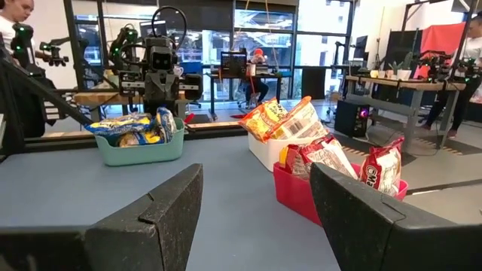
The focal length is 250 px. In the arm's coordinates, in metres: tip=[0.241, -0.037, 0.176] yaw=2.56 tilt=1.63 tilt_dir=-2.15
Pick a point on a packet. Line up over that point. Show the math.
Packet: pixel (380, 169)
Spot straight below the gripper: below the picture
Offset right in the picture ≈ 0.166 m
Offset up in the picture ≈ 0.175 m
Picture right, in the arm's axes = (cos(yaw), sin(yaw)) = (cos(2.56), sin(2.56)) = (-0.836, 0.549)
Picture up, in the arm's axes = (-sin(yaw), cos(yaw)) = (-0.549, -0.836)
Move = offset right × picture right + offset up × picture up = 0.166 × (-0.836, 0.549) + 0.175 × (-0.549, -0.836) = (-0.235, -0.055) m
Goal = tip + move = (0.241, -0.037) + (-0.235, -0.055) = (0.006, -0.092) m
Distance to move = √((-0.235)² + (-0.055)²) = 0.241 m
Already lined up (within 0.02 m)? 0.241 ≥ 0.02, so no
